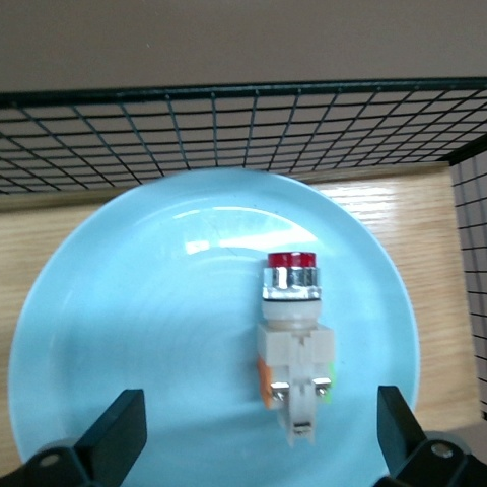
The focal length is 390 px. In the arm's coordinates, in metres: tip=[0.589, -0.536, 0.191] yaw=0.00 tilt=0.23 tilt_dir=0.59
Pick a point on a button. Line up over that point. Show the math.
Button: pixel (292, 344)
Going straight down, the gripper lands at: (252, 365)
Error right in the image ≈ 0.017 m
Error up in the image ≈ 0.016 m
Image right, in the arm's axes = (cos(yaw), sin(yaw)) = (cos(0.00), sin(0.00)) = (1.000, 0.000)
Image up, in the arm's axes = (-sin(yaw), cos(yaw)) = (0.000, 1.000)
Move = error right × image right + error up × image up = 0.017 × (1.000, 0.000) + 0.016 × (0.000, 1.000) = (0.017, 0.016) m
New position = tip + move = (0.589, -0.536) + (0.017, 0.016) = (0.606, -0.520) m
Distance to move = √(0.017² + 0.016²) = 0.023 m
Lined up already (within 0.02 m)? 0.023 ≥ 0.02, so no
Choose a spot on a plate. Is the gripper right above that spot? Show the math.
Plate: pixel (143, 324)
Going straight down, the gripper lands at: (252, 365)
Error right in the image ≈ -0.057 m
Error up in the image ≈ 0.024 m
Image right, in the arm's axes = (cos(yaw), sin(yaw)) = (cos(0.00), sin(0.00)) = (1.000, 0.000)
Image up, in the arm's axes = (-sin(yaw), cos(yaw)) = (0.000, 1.000)
Move = error right × image right + error up × image up = -0.057 × (1.000, 0.000) + 0.024 × (0.000, 1.000) = (-0.057, 0.024) m
New position = tip + move = (0.589, -0.536) + (-0.057, 0.024) = (0.532, -0.512) m
Distance to move = √((-0.057)² + 0.024²) = 0.062 m
Lined up (within 0.02 m)? 0.062 ≥ 0.02, so no
